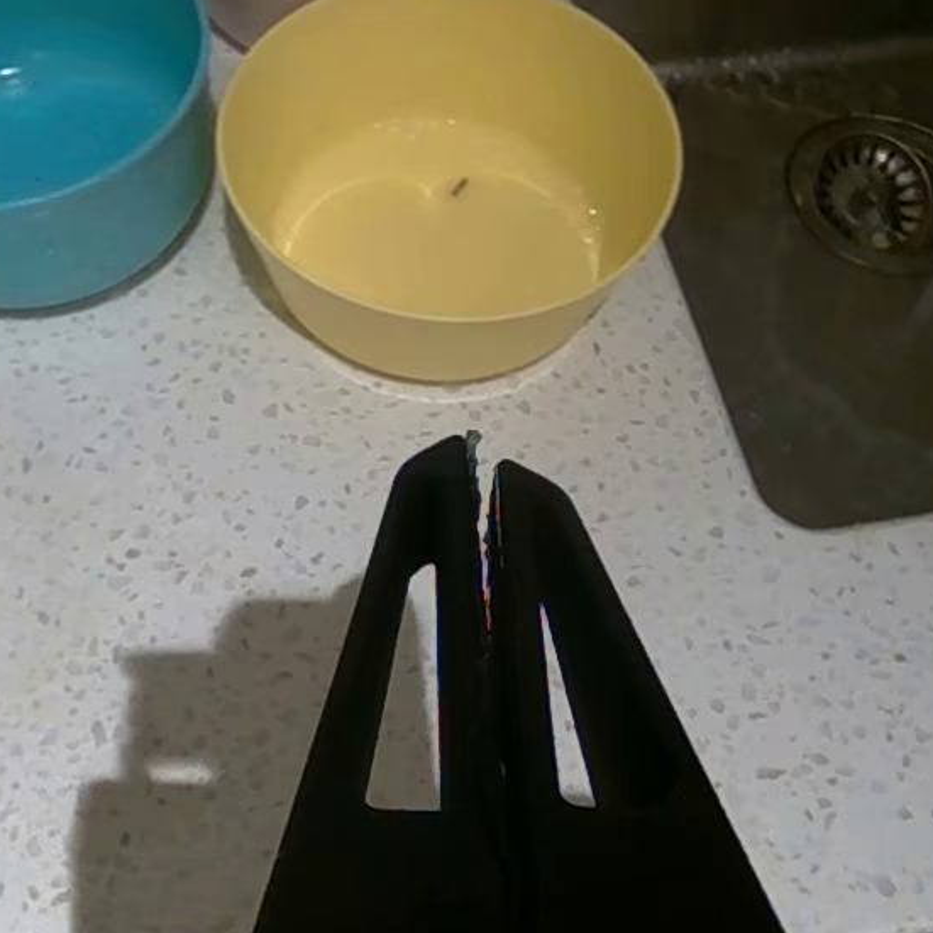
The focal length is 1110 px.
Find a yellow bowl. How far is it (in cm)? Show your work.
Pixel: (447, 176)
Opposite edges: (300, 324), (572, 7)
Size in pixels = √((572 − 300)² + (324 − 7)²) = 418 px
Real size ≈ 11.9 cm
Depth = focal length × real size / size in pixels = 1110 × 11.9 / 418 = 31.6 cm
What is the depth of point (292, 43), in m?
0.309
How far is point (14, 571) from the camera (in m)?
0.288
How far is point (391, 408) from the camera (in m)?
0.313
